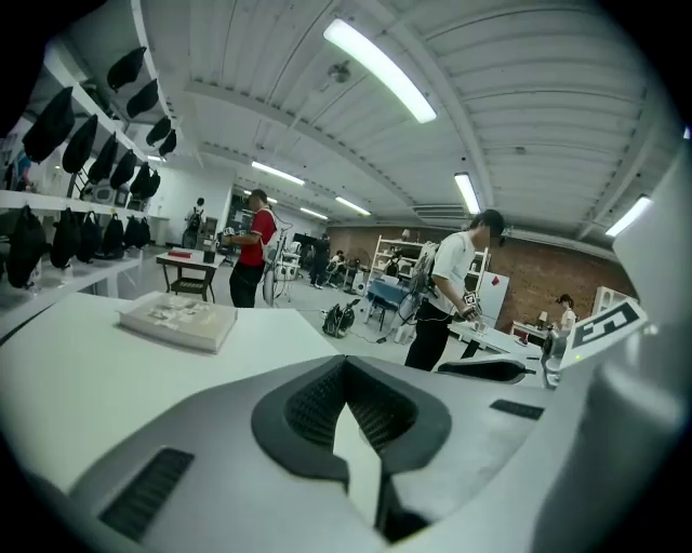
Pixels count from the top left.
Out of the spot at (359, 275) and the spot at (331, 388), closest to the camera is the spot at (331, 388).
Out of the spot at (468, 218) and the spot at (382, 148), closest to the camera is the spot at (382, 148).
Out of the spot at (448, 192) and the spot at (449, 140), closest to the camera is the spot at (449, 140).
